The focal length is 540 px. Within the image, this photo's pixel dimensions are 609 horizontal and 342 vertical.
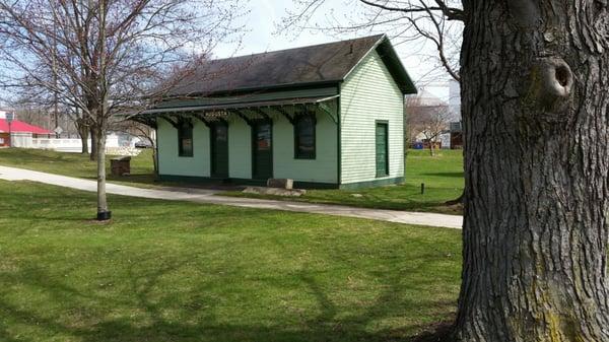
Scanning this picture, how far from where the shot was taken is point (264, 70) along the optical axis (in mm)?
20734

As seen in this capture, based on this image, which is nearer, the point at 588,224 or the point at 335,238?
the point at 588,224

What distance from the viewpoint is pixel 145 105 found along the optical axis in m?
11.3

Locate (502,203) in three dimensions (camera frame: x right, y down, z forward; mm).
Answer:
(1171, 192, 3176)

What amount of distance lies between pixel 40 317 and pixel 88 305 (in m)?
0.46

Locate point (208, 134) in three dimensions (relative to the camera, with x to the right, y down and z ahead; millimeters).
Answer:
(-3871, -1475, 21719)

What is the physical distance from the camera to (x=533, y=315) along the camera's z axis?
3090 millimetres

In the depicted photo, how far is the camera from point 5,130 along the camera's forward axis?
6347 cm

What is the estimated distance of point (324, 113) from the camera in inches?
703

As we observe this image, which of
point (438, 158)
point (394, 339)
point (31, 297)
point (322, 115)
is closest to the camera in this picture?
point (394, 339)

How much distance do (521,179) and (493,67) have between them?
667mm

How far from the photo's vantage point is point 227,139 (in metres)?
21.0

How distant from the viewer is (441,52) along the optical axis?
1434cm

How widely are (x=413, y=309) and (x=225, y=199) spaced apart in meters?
10.3

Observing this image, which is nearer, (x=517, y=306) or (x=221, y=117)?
(x=517, y=306)

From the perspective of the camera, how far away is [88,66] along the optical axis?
9.99 metres

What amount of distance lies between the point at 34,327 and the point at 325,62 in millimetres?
15283

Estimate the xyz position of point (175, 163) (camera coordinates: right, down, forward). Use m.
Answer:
(-5.55, -0.30, 23.08)

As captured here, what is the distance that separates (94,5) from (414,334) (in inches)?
341

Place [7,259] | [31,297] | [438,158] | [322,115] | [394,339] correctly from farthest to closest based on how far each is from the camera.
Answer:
[438,158]
[322,115]
[7,259]
[31,297]
[394,339]

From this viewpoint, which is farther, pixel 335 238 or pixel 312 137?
pixel 312 137

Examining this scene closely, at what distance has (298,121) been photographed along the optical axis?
18.8m

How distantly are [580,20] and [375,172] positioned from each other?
16537 mm
